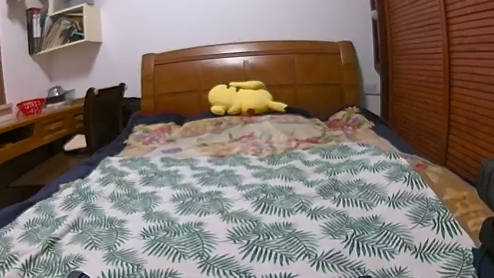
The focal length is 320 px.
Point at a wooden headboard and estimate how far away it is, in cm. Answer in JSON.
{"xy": [314, 77], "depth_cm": 195.0}
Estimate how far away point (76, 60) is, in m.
2.222
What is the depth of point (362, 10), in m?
1.828
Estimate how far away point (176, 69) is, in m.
2.085
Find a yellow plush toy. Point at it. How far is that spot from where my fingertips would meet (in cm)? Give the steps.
Where the fingertips would meet: at (222, 273), depth: about 12.9 cm
Yellow plush toy: at (242, 96), depth: about 186.7 cm
Ahead = object depth - fingertip depth = 186.7 - 12.9 = 173.8 cm
Right of the fingertips: about 13.2 cm
Down from the fingertips: about -56.2 cm
Distance = sqrt(ahead^2 + right^2 + down^2) = sqrt(173.8^2 + 13.2^2 + (-56.2)^2) = 183.1 cm
